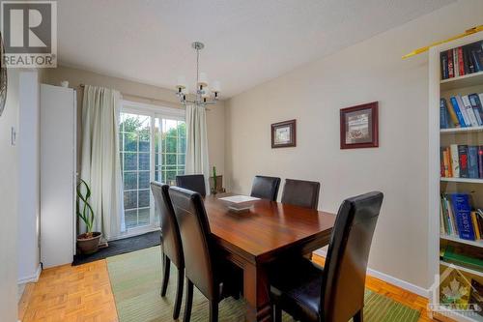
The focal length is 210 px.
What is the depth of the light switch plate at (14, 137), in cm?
134.6
